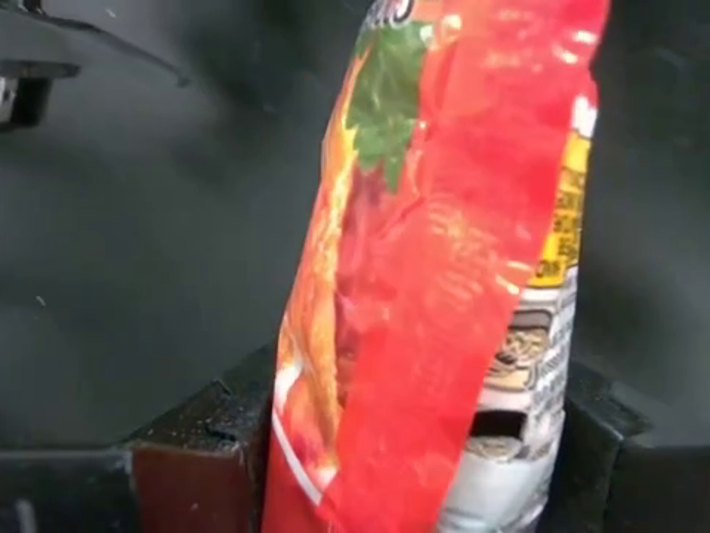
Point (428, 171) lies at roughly 6 cm from the camera.
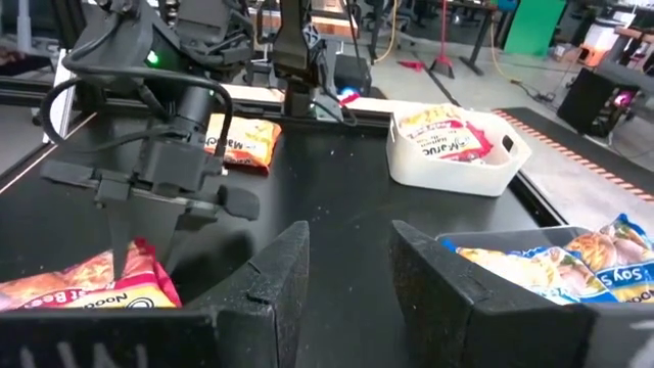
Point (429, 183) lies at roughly 50 cm from the camera.
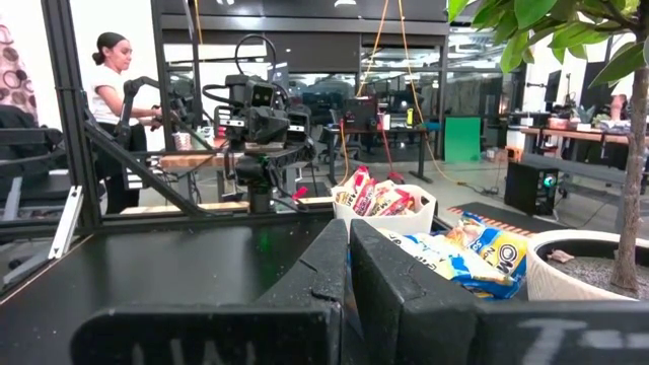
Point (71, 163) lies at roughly 64 cm from the camera.
